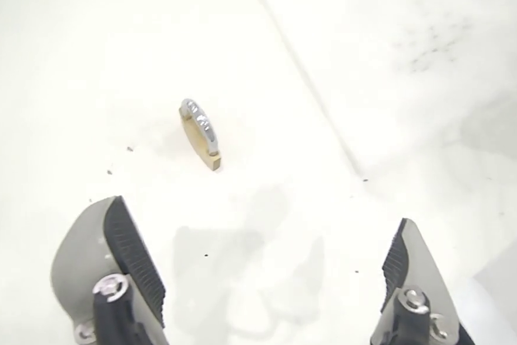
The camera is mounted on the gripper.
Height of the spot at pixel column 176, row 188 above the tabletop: 0.0 inches
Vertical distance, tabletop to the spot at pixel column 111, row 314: 5.8 inches
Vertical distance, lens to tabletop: 9.1 inches
